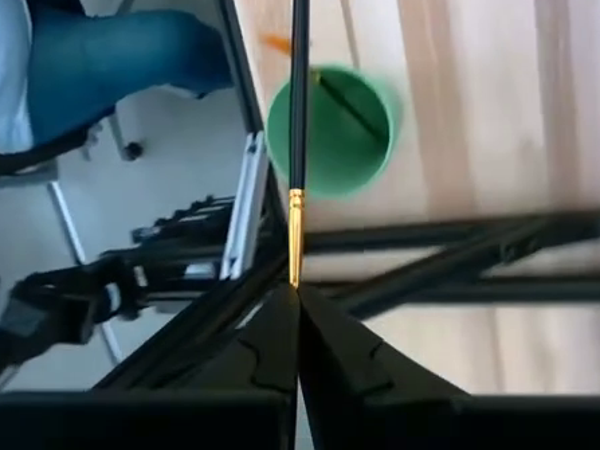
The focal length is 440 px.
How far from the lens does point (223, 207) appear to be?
1.975 ft

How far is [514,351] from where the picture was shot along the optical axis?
16.31 inches

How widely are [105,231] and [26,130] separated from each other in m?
0.97

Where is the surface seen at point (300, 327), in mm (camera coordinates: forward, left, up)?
(86, 0, -20)

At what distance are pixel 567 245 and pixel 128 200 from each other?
5.126 feet

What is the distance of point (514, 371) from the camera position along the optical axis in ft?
1.38

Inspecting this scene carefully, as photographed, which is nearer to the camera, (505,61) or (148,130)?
(505,61)

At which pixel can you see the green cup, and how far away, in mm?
(334, 130), 309 mm

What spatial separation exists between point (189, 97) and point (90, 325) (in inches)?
40.92

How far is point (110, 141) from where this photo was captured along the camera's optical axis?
61.81 inches

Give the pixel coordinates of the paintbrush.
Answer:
[298, 106]

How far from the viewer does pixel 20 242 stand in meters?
2.01

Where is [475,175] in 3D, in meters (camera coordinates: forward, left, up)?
(0.377, -0.144, 0.041)

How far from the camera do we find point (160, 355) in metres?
0.27

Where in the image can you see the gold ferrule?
(295, 254)

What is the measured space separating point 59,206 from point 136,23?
133.8cm

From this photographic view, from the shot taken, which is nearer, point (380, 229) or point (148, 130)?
point (380, 229)

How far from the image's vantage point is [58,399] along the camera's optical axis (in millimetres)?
33

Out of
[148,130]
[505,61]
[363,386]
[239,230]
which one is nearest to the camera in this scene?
[363,386]

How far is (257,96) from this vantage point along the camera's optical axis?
1.398 feet
